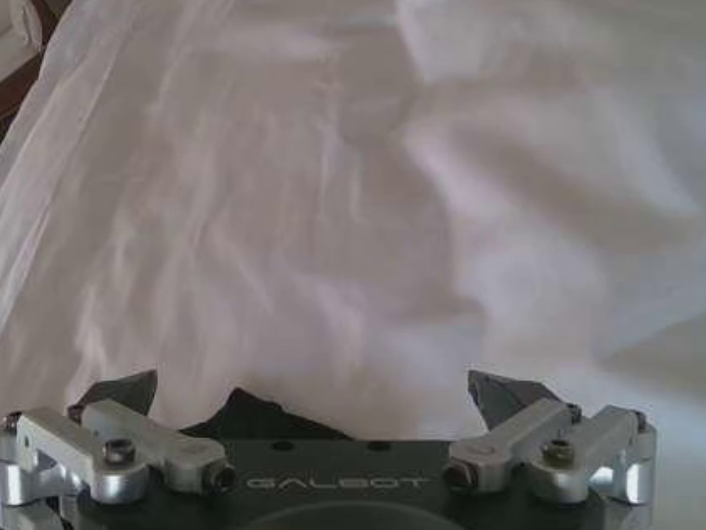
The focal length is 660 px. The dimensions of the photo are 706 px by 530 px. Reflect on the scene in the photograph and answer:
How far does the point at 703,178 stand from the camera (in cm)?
27.3

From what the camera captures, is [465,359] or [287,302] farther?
[287,302]

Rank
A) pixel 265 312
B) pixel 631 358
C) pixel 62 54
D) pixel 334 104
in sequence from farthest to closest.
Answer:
pixel 62 54 → pixel 334 104 → pixel 265 312 → pixel 631 358

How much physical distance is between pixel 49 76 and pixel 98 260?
2.149 ft

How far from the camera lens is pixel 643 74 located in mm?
315

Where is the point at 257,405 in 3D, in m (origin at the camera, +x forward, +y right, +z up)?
(0.330, -0.049, -0.070)

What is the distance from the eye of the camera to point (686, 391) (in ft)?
0.784

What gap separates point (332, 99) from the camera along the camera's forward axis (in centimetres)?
46.9

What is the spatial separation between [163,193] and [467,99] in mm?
269

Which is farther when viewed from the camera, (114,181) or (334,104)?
(114,181)

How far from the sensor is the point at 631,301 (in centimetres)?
26.5

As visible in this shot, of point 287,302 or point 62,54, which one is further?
point 62,54

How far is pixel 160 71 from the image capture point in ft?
2.328

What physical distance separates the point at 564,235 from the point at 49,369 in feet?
1.188

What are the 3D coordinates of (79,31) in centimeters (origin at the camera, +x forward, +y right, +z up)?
(104.8, -46.1, 39.6)

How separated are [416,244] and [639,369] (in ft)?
0.424

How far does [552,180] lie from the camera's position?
0.313 metres

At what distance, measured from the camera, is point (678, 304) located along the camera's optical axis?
0.256m

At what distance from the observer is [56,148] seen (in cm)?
72.1

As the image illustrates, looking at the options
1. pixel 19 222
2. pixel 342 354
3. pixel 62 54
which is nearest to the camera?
pixel 342 354

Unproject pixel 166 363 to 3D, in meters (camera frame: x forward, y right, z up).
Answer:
(0.393, -0.113, -0.060)

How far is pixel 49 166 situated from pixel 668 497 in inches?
26.51

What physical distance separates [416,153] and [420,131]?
0.018 metres
